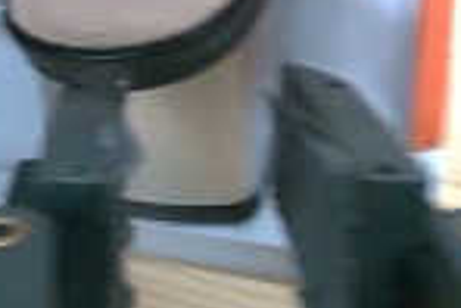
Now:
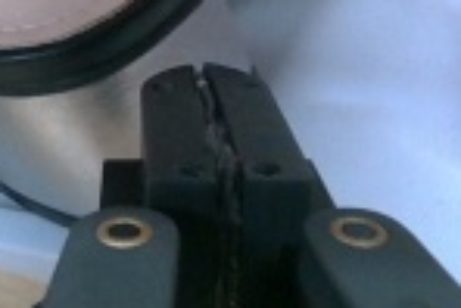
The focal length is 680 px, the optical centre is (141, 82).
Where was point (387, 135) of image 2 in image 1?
hidden
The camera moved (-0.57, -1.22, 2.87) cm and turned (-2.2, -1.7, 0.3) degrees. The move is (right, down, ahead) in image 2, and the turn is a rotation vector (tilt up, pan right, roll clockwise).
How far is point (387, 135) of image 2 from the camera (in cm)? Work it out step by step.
Same point in image 1: hidden, so can't triangulate
Estimated depth ≈ 14.1 cm
